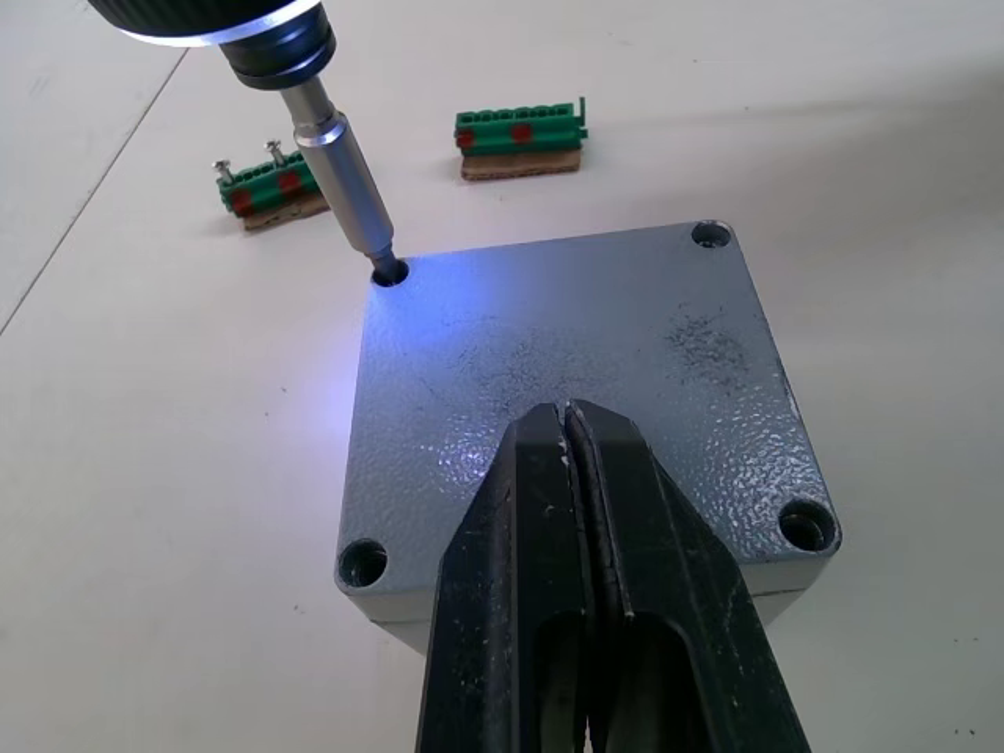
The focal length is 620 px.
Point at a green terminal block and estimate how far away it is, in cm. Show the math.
Location: (545, 126)
Opposite edges: (456, 138), (583, 122)
Apparent span = √((583 - 456)² + (138 - 122)²) = 128 px
True span ≈ 4.4 cm
Distance from the camera = focal length · true span / apparent span = 620 · 4.4 / 128 = 21.3 cm
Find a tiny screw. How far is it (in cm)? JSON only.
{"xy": [273, 145], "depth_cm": 21.1}
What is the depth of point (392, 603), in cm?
9.7
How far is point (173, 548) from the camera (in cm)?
14.9
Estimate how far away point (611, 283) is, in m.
0.127
